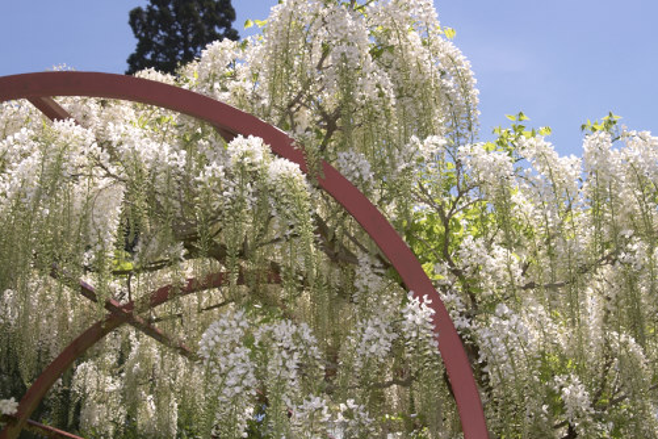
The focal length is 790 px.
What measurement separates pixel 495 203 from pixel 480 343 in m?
0.63

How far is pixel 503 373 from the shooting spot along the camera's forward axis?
131 inches

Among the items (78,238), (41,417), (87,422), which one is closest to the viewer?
(78,238)

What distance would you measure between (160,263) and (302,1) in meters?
1.52

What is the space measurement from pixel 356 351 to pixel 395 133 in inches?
41.8

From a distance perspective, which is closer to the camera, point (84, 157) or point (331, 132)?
point (84, 157)

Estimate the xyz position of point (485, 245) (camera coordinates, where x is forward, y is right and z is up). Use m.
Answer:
(4.03, 0.80, -0.13)

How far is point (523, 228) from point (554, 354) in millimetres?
795

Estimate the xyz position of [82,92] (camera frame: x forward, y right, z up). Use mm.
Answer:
(3359, -1043, 535)

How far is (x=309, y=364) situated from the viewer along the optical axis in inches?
129

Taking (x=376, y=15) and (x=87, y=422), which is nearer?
(x=376, y=15)

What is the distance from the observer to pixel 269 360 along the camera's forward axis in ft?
10.2

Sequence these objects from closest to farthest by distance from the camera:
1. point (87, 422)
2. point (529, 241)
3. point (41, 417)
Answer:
point (529, 241) → point (87, 422) → point (41, 417)

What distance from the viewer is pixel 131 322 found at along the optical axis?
14.2 feet

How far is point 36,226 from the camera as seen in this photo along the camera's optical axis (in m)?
3.29

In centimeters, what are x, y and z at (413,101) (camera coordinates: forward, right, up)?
(387, 41, 57)

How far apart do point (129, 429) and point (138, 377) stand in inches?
29.1

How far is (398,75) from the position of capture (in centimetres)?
390

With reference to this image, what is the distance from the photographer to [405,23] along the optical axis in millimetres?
3873

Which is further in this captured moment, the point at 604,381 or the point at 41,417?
the point at 41,417

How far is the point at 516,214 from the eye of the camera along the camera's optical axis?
386 cm

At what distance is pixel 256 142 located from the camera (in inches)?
122

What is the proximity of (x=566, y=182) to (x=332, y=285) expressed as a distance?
46.7 inches
